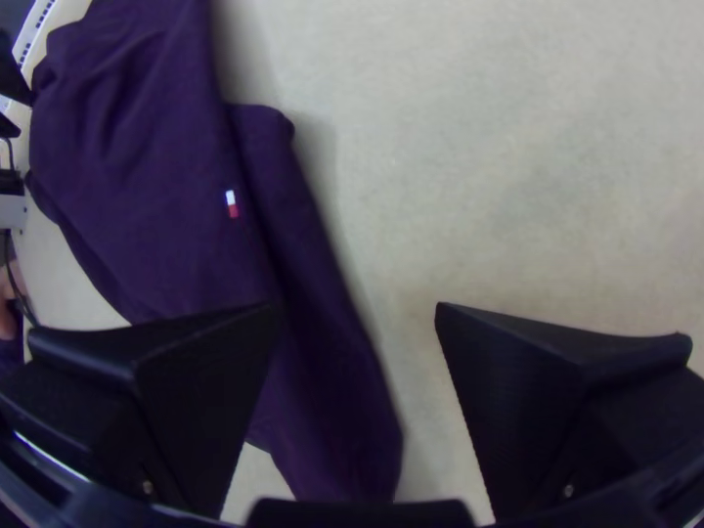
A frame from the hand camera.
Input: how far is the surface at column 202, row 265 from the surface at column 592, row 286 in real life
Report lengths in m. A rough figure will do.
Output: About 0.18 meters
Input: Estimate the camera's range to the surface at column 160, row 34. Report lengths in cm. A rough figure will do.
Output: About 16 centimeters
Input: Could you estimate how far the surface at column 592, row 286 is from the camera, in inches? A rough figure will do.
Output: About 5 inches
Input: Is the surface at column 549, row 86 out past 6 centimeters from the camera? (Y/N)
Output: Y
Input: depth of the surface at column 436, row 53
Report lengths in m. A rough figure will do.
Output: About 0.13 meters
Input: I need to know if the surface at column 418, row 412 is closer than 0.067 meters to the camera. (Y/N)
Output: N
